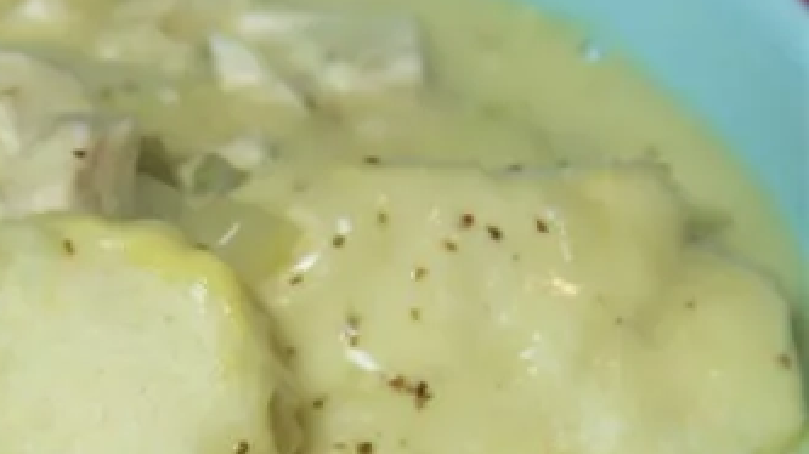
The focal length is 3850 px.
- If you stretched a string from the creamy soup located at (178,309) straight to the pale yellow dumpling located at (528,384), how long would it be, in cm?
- Just about 3.6 cm.
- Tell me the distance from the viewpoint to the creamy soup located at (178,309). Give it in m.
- The depth is 0.324 m.
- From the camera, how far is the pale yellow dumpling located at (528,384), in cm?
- The depth is 34.0 cm.
